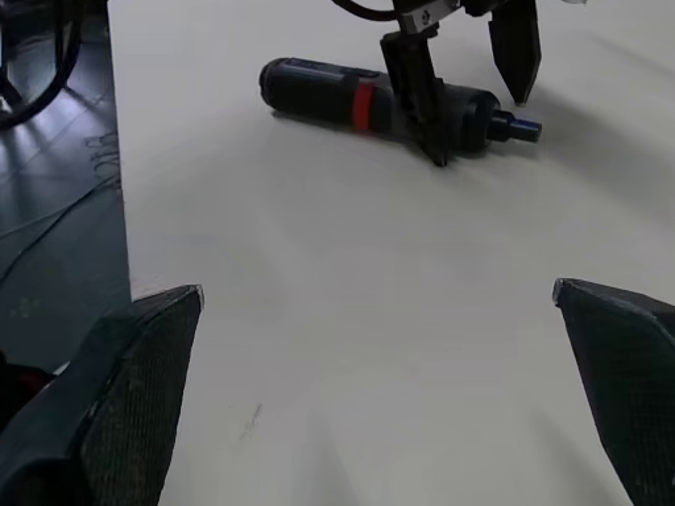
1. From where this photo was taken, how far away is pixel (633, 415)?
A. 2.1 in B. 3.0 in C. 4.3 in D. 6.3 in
B
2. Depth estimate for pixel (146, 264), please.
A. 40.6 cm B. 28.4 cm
B
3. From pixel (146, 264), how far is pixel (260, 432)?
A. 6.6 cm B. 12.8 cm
B
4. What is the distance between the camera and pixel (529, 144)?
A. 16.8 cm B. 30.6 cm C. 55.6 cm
B
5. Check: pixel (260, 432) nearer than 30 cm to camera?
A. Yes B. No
A
